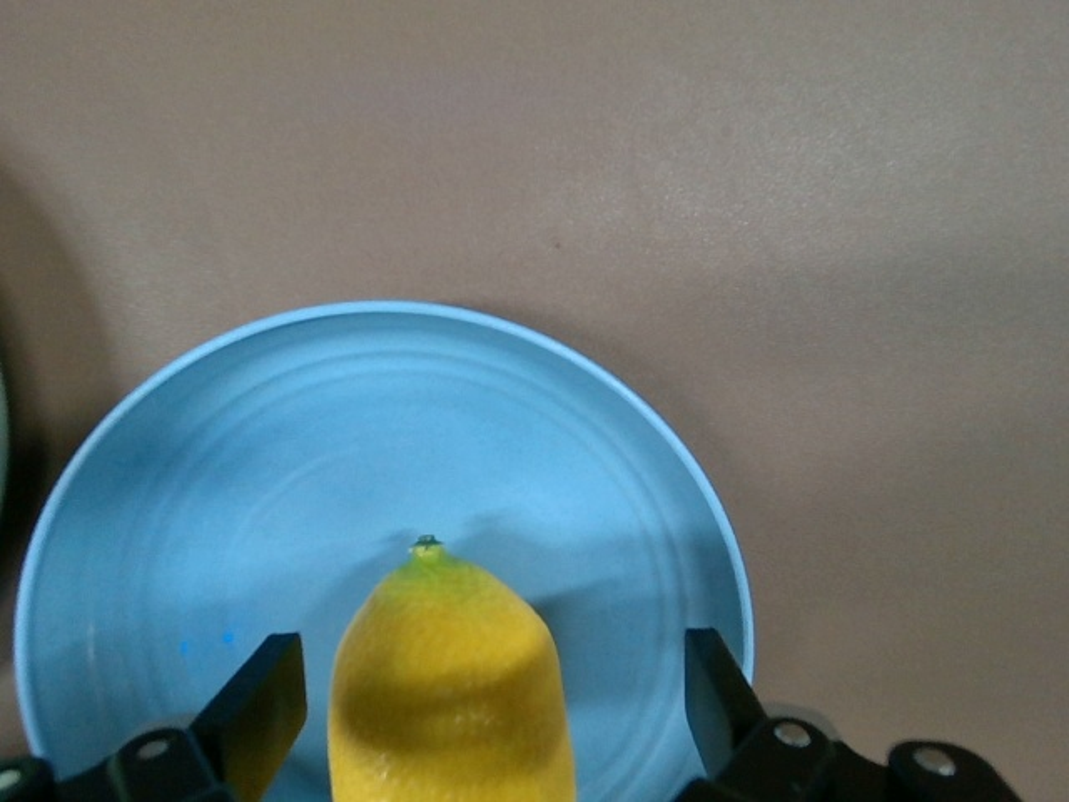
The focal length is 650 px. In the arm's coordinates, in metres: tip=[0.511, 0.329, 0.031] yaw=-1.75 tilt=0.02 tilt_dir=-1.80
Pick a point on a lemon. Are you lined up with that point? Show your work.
Lemon: at (448, 685)
Spot straight below the gripper: (495, 639)
Offset right in the image ≈ -0.010 m
Offset up in the image ≈ -0.001 m
Image right, in the arm's axes = (cos(yaw), sin(yaw)) = (cos(-1.75), sin(-1.75)) = (-0.178, -0.984)
Image up, in the arm's axes = (-sin(yaw), cos(yaw)) = (0.984, -0.178)
Move = offset right * image right + offset up * image up = -0.010 * (-0.178, -0.984) + (-0.001) * (0.984, -0.178) = (0.001, 0.010) m
Target = tip + move = (0.511, 0.329) + (0.001, 0.010) = (0.512, 0.339) m
Distance to move = sqrt(0.001^2 + 0.010^2) = 0.010 m
Lined up (within 0.02 m)? 0.010 < 0.02, so yes
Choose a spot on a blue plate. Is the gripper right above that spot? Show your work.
Blue plate: at (553, 450)
Spot straight below the gripper: (495, 639)
Offset right in the image ≈ 0.016 m
Offset up in the image ≈ 0.044 m
Image right, in the arm's axes = (cos(yaw), sin(yaw)) = (cos(-1.75), sin(-1.75)) = (-0.178, -0.984)
Image up, in the arm's axes = (-sin(yaw), cos(yaw)) = (0.984, -0.178)
Move = offset right * image right + offset up * image up = 0.016 * (-0.178, -0.984) + 0.044 * (0.984, -0.178) = (0.040, -0.024) m
Target = tip + move = (0.511, 0.329) + (0.040, -0.024) = (0.551, 0.305) m
Distance to move = sqrt(0.040^2 + (-0.024)^2) = 0.047 m
Lined up (within 0.02 m)? 0.047 >= 0.02, so no
